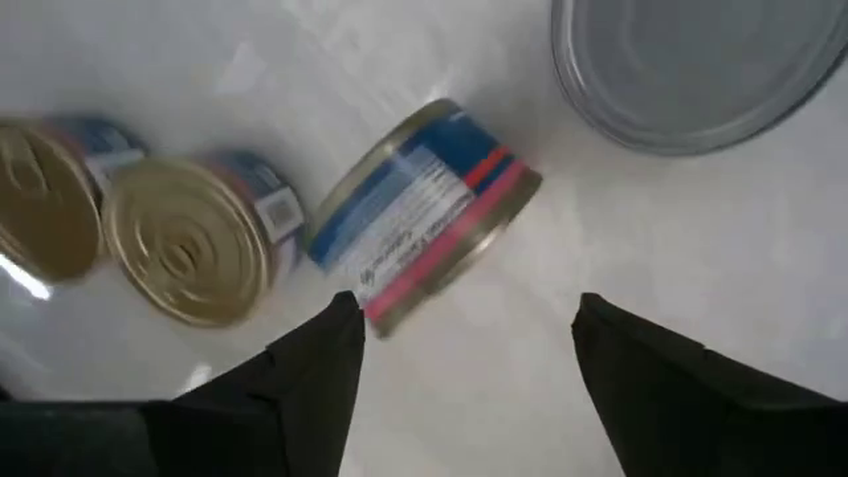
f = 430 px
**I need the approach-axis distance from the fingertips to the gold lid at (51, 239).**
10.4 cm

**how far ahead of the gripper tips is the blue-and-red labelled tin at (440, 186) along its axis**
2.8 cm

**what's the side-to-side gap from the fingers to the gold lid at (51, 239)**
left 20.0 cm

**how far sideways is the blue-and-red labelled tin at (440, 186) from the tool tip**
left 0.7 cm

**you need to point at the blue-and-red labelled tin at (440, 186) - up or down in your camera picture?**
up

